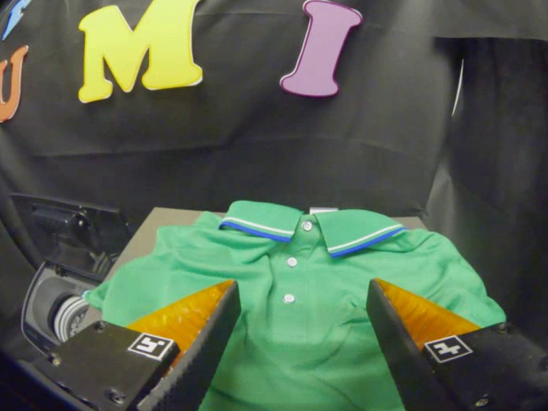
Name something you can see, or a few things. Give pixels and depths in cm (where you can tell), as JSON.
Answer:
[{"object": "green polo shirt", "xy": [303, 324], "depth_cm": 16.1}, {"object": "washing machine", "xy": [56, 292]}]

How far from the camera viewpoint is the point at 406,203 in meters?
0.617

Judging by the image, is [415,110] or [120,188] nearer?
[415,110]

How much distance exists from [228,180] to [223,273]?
1.655 ft

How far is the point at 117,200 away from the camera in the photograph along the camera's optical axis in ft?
2.295

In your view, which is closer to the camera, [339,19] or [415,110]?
[339,19]

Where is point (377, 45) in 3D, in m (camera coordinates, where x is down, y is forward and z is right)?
(-0.422, 0.432, 0.226)

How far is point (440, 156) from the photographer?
529mm

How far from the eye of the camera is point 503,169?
345 millimetres

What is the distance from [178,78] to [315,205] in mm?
529

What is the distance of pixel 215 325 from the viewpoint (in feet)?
0.341

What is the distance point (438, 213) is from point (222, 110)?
2.037 ft

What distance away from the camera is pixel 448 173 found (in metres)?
0.521

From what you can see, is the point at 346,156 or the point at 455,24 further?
the point at 346,156

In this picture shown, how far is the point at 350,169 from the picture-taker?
2.063 ft

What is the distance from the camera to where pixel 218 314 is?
112mm

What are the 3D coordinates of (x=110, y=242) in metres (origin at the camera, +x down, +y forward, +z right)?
(0.078, 0.360, -0.282)

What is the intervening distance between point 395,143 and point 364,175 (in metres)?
0.126
